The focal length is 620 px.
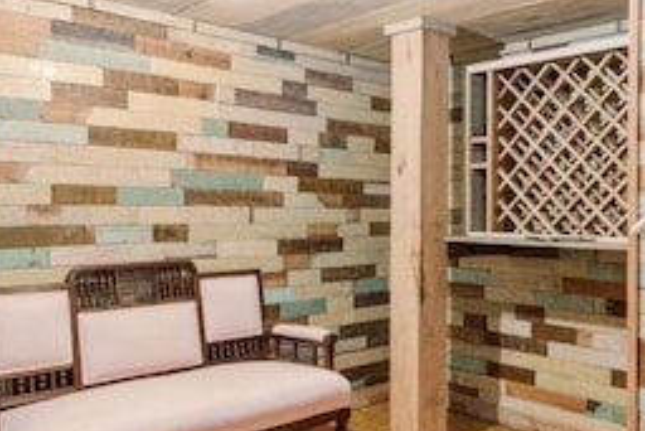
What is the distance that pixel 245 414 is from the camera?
2.39m

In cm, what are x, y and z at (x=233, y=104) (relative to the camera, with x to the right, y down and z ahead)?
(-43, -56, 317)

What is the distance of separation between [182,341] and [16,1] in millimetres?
1562

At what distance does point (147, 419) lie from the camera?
2.19 metres

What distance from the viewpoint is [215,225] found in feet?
10.3

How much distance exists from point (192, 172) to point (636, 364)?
6.89 ft

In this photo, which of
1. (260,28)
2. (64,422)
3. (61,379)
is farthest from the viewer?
(260,28)

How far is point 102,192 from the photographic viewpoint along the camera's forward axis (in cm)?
279

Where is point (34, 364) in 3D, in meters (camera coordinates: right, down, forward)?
(-1.08, 0.57, 2.46)

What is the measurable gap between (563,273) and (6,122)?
2.59 metres

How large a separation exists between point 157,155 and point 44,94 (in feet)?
1.73

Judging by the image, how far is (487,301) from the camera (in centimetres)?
340

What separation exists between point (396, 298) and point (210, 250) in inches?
37.3

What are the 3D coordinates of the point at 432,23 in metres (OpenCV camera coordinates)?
(0.53, -0.90, 2.87)

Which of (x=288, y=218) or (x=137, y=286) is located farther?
(x=288, y=218)

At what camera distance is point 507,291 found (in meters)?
3.29

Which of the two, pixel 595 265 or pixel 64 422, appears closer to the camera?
pixel 64 422

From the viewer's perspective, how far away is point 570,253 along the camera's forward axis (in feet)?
9.75

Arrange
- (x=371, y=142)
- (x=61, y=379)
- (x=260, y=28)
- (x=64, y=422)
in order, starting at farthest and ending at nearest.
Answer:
(x=371, y=142), (x=260, y=28), (x=61, y=379), (x=64, y=422)

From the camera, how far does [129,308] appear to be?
2.76 meters

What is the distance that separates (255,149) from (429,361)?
4.55ft

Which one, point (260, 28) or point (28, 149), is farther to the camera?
point (260, 28)

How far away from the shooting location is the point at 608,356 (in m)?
2.82
